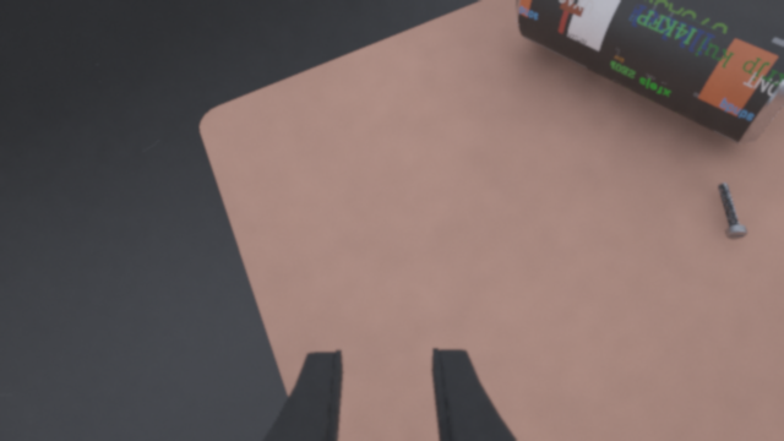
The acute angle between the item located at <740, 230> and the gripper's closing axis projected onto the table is 85 degrees.
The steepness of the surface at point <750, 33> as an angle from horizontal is 38 degrees.
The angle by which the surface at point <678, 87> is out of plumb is 1 degree.
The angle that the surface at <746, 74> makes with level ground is 62 degrees.
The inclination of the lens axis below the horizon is 59 degrees.
